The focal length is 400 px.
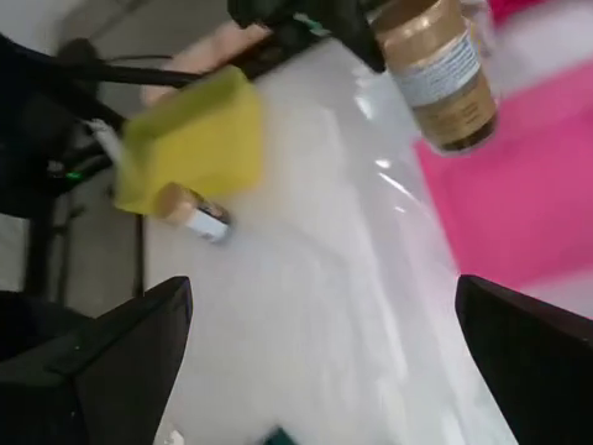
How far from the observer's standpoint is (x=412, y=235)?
47.4cm

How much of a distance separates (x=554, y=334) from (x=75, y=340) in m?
0.085

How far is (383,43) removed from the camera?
0.265 metres

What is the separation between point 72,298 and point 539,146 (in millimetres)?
2183

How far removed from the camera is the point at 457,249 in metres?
0.437

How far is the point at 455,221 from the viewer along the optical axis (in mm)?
454

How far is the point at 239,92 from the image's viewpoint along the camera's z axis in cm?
61.5

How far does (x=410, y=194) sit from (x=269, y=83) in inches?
12.97

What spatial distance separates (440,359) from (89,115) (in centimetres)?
67.4

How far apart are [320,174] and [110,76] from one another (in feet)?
1.260

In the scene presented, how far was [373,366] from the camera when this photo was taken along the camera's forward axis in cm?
44.5

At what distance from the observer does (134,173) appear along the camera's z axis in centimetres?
71.9

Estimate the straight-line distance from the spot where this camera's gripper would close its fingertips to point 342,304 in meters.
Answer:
0.388

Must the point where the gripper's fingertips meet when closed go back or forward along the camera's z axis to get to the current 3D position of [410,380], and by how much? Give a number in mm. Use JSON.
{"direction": "forward", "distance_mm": 313}

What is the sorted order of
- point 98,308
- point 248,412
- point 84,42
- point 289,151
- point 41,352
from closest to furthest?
point 41,352, point 248,412, point 289,151, point 84,42, point 98,308

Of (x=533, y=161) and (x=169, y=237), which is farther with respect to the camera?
(x=169, y=237)

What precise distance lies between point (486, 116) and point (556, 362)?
26.0 cm

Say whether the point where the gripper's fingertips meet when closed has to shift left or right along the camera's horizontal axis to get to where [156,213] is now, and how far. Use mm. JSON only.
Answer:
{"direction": "left", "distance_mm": 197}

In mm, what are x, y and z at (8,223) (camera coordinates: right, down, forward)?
(-1498, 3, 2038)

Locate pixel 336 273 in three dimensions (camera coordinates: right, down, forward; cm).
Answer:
(5.0, 6.4, 50.4)

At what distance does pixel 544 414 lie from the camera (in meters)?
0.076

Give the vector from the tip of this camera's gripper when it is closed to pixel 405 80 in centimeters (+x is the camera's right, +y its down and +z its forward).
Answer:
(6.7, -11.7, 17.0)

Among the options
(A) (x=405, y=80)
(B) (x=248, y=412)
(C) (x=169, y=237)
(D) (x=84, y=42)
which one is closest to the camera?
(A) (x=405, y=80)

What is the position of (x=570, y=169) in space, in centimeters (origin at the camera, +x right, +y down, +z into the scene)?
(28.1, -5.4, 41.4)

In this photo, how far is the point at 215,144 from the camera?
68.7 centimetres

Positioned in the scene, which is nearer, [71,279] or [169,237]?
[169,237]
